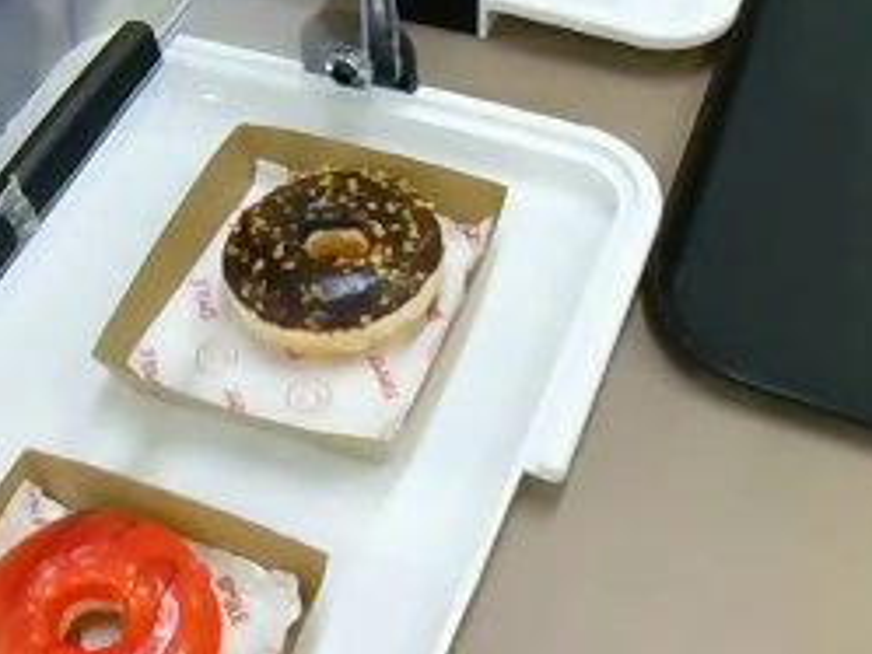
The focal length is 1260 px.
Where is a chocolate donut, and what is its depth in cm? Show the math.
Pixel: (337, 253)
Edges: (238, 310), (433, 213)
Apparent size = √((433 − 238)² + (310 − 213)²) = 218 px
Physical size ≈ 9.3 cm
Depth = focal length × physical size / apparent size = 1260 × 9.3 / 218 = 53.8 cm
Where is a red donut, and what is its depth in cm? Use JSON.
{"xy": [89, 568], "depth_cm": 44.1}
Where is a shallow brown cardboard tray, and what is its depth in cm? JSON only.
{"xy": [460, 197], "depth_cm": 55.6}
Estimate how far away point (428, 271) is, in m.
0.518
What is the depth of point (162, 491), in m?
0.461
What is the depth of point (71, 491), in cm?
47.8
